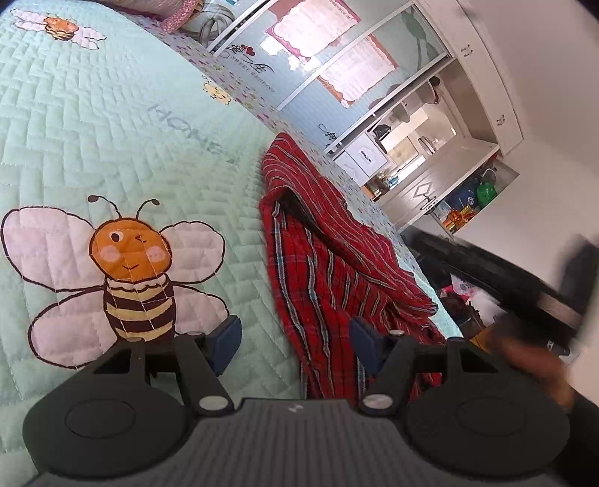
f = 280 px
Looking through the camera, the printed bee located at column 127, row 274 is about 5 inches away.
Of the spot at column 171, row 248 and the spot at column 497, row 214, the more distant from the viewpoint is the spot at column 497, row 214.
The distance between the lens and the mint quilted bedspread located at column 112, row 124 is 7 inches.
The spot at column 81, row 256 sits 4 inches from the camera.
